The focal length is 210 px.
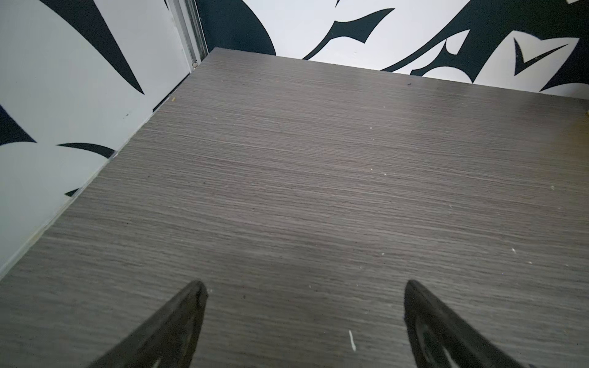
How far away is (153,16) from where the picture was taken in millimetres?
320

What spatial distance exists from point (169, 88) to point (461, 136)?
0.477m

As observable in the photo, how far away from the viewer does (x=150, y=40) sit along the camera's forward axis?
1.053 ft

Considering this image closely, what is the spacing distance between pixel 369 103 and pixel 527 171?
200 millimetres

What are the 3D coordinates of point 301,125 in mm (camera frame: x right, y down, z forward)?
(-1, -60, 266)

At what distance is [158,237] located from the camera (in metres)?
0.167

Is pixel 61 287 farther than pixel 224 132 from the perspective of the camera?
No

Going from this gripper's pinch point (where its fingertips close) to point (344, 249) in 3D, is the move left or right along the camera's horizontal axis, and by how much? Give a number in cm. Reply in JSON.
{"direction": "right", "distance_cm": 3.6}

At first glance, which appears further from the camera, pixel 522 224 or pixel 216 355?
pixel 522 224

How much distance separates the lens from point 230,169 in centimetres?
21.5

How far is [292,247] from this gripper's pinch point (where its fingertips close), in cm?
7.5

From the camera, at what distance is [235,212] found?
185mm

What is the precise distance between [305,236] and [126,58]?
34.0cm

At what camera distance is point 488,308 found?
150 mm

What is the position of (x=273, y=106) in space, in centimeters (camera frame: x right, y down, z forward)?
(-4.1, -9.1, 28.9)

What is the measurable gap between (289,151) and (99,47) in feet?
0.869

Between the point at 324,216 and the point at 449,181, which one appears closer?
the point at 324,216

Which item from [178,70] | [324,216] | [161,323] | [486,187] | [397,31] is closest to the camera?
[161,323]

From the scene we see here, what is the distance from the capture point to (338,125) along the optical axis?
270 millimetres

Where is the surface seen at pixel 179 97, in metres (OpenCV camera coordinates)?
(-0.170, -0.101, 0.284)

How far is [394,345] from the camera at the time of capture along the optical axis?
134mm

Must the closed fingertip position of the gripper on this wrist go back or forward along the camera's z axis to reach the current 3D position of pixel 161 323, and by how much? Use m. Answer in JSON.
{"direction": "back", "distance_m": 0.023}

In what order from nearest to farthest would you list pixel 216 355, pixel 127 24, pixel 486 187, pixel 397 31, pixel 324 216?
pixel 216 355
pixel 324 216
pixel 486 187
pixel 127 24
pixel 397 31

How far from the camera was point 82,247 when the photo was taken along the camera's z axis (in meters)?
0.159

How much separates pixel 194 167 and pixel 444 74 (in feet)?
1.498

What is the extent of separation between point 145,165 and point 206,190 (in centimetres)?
7.5

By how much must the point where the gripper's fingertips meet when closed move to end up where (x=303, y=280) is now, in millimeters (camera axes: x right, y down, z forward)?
(2, 23, 60)
